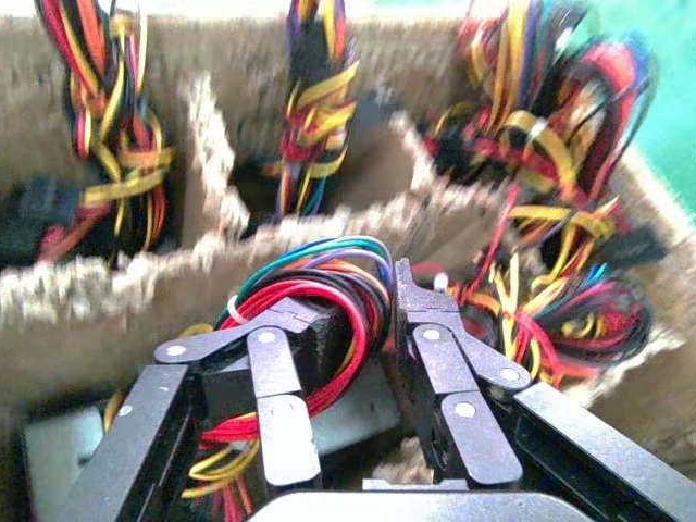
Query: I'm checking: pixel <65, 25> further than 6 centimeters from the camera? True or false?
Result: True.
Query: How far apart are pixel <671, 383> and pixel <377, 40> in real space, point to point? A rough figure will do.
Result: Approximately 20 centimeters.
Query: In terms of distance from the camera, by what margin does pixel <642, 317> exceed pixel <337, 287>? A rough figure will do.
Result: Approximately 4 centimeters.
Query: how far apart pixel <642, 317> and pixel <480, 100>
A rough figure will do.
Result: Approximately 13 centimeters.
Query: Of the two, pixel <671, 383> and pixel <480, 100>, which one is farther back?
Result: Pixel <480, 100>.
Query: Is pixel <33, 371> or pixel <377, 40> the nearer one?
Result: Pixel <33, 371>.
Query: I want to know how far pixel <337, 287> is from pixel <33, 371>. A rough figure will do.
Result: Approximately 12 centimeters.
